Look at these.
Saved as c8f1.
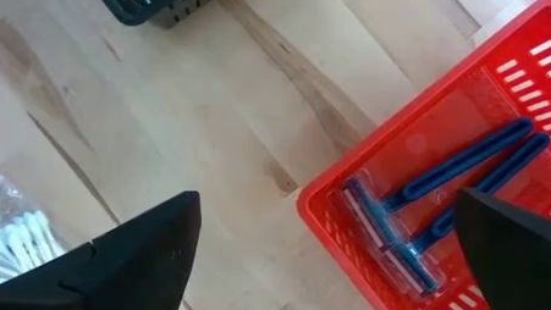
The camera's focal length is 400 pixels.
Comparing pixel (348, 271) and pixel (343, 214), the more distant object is pixel (343, 214).
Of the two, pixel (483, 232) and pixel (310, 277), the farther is pixel (310, 277).
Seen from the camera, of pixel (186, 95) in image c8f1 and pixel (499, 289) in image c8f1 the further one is pixel (186, 95) in image c8f1.
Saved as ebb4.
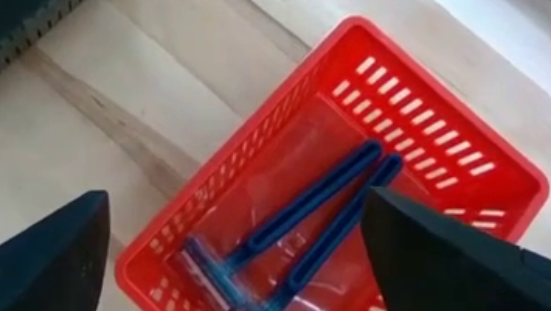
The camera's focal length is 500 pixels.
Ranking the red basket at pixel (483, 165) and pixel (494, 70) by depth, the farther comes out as pixel (494, 70).
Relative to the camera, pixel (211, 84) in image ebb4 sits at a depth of 26.5 centimeters.
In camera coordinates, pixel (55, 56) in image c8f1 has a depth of 22.2 centimeters.
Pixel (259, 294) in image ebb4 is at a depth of 24.2 centimeters.
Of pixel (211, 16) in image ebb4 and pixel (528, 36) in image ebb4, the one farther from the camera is pixel (528, 36) in image ebb4.
